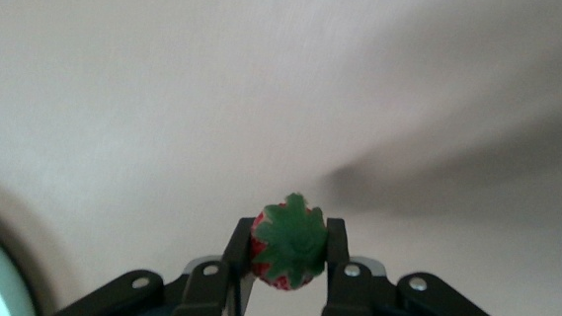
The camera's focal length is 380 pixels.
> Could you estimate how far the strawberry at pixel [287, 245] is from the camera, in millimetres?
Around 137 millimetres
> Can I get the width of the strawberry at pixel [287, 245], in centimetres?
Around 2.7 centimetres
